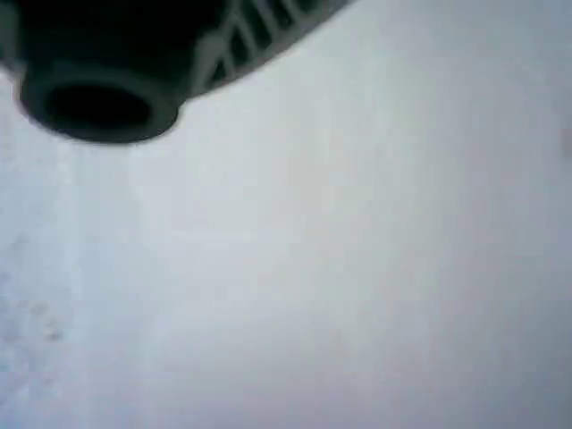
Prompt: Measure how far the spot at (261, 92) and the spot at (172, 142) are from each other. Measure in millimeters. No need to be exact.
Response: 58 mm

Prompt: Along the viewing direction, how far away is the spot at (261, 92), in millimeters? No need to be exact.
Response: 222 mm

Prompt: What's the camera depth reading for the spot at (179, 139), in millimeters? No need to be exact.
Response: 231 mm

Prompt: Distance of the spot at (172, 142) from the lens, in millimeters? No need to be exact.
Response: 232 mm

